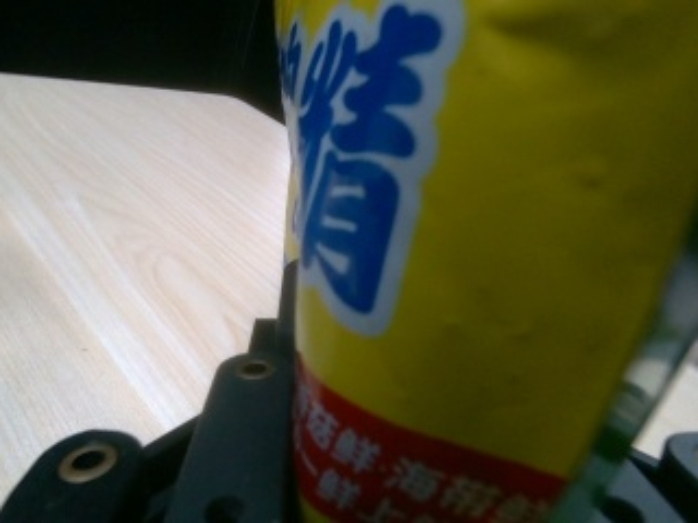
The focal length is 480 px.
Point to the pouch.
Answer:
(504, 219)

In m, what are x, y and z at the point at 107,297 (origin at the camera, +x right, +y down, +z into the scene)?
(-0.132, 0.020, 0.250)

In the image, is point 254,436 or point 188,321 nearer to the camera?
point 254,436

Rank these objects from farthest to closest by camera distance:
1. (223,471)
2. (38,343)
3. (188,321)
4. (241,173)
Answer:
(241,173)
(188,321)
(38,343)
(223,471)

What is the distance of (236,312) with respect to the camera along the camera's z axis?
27.7cm

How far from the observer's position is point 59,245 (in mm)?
274

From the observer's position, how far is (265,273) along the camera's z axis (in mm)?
323

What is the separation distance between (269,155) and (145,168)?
0.164 m

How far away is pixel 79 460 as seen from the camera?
0.063 m

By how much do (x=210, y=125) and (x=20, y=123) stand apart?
0.211m

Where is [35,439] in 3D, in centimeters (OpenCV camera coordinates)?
(-11.8, 6.7, 16.9)

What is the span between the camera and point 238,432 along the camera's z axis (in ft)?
0.221

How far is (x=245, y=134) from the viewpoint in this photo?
57.4 centimetres

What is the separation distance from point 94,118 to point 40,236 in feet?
0.782

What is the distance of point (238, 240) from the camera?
35.0 centimetres

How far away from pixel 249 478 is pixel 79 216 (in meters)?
0.307

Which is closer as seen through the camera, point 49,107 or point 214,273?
point 214,273

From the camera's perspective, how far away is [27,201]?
11.89 inches
